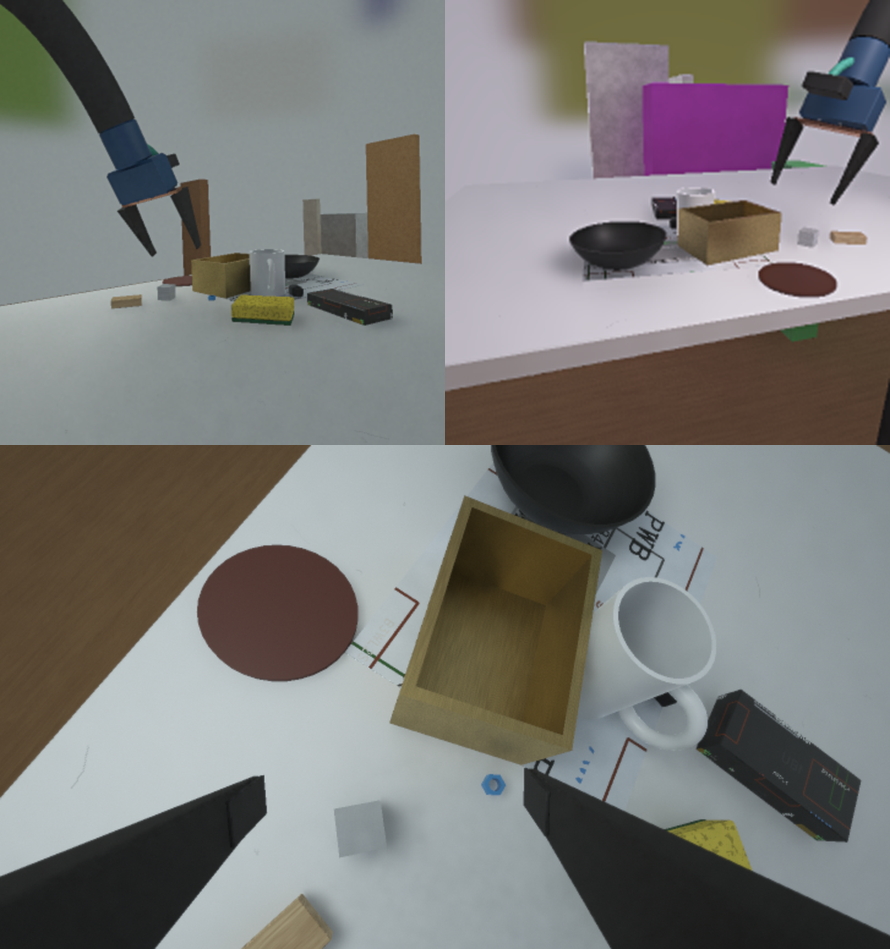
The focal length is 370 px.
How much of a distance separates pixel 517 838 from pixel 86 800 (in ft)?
0.80

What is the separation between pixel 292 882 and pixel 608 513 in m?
0.36

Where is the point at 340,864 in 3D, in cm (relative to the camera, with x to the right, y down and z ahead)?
(-6.1, 9.7, 21.0)

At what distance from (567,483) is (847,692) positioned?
0.32 meters

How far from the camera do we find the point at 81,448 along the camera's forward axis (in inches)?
48.18

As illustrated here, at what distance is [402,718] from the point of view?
0.724 ft

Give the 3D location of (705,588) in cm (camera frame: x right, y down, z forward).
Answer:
(23.4, -9.7, 34.1)

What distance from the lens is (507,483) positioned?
276 millimetres

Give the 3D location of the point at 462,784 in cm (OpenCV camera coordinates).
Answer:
(1.1, 5.7, 23.9)

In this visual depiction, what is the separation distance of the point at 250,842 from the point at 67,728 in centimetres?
11.8

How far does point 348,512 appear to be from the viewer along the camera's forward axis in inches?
11.07

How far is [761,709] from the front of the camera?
28.7 centimetres

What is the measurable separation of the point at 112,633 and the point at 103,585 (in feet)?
0.54

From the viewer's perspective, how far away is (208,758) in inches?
8.30

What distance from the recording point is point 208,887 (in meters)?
0.19

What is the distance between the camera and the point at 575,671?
20.7 centimetres

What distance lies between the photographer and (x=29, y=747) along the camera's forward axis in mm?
948
